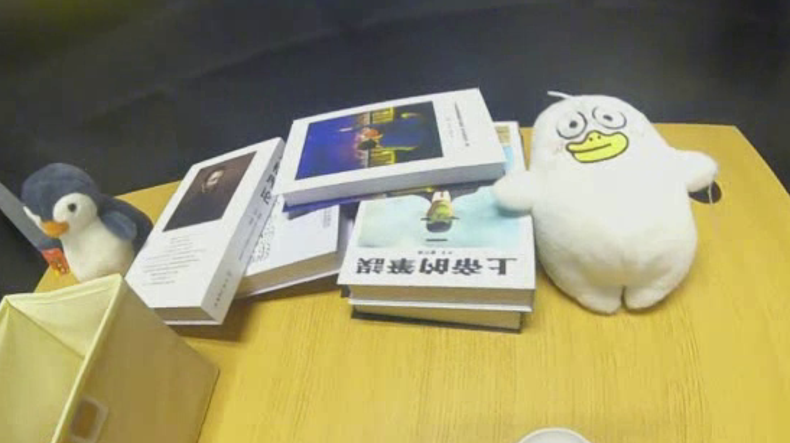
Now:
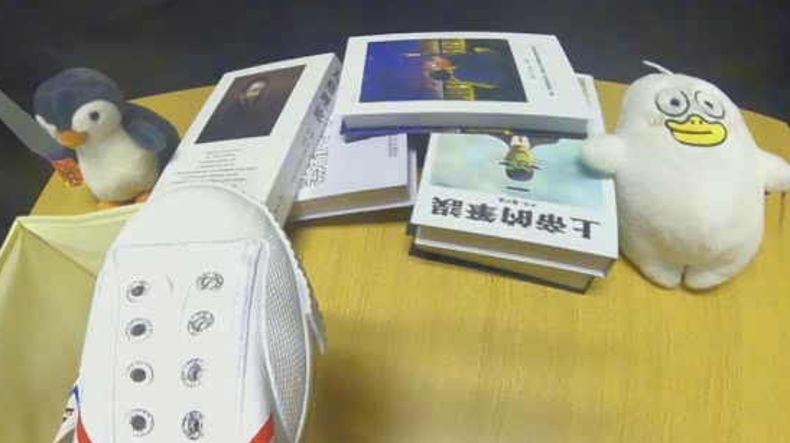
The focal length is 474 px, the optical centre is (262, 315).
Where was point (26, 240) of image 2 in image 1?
[12, 315]
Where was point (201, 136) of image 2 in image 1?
[168, 224]
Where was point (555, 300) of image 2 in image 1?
[491, 343]
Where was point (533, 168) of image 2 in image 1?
[452, 218]
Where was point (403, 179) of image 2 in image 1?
[335, 246]
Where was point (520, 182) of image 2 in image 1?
[439, 233]
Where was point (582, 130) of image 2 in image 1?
[498, 174]
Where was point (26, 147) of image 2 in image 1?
[23, 236]
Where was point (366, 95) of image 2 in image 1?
[301, 173]
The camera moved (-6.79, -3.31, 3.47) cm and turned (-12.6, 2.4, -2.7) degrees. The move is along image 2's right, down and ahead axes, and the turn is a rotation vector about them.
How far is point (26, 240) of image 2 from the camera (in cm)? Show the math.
Same point in image 1: (12, 315)
Lens distortion: too large to triangulate
Depth by eye ≈ 42.5 cm
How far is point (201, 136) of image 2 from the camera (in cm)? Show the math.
Same point in image 1: (168, 224)
Lens distortion: too large to triangulate
Depth by eye ≈ 51.2 cm
